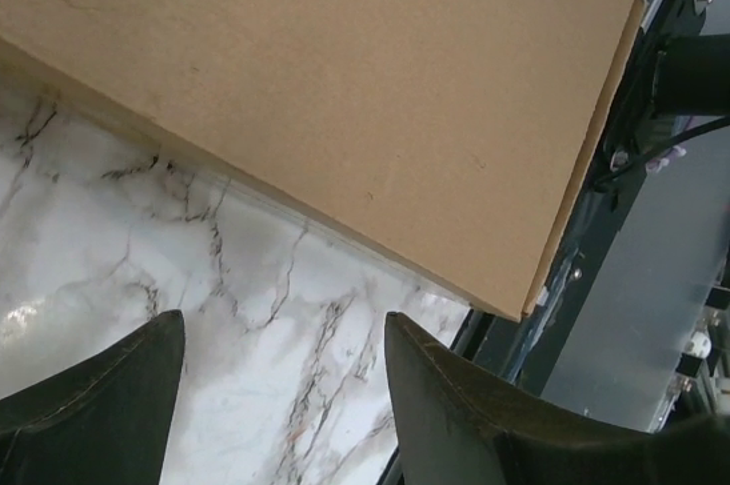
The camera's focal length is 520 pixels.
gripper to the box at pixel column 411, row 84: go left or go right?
Right

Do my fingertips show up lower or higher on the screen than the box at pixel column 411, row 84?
Lower

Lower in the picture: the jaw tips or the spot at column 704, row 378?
The spot at column 704, row 378

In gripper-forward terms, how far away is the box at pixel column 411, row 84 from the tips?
2.8 inches

